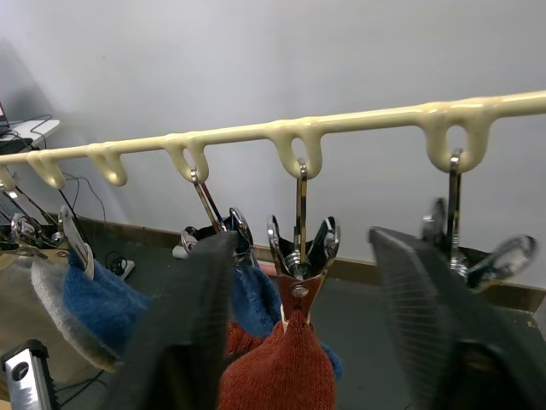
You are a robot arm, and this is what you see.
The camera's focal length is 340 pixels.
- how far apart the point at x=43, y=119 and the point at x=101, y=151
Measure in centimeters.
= 116.5
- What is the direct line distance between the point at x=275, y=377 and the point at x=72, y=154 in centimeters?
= 15.1
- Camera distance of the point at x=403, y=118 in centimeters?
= 11.1
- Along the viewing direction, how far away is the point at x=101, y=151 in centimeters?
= 16.6
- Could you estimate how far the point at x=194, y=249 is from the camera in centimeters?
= 8.8
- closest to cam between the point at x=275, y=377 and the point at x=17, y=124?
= point at x=275, y=377
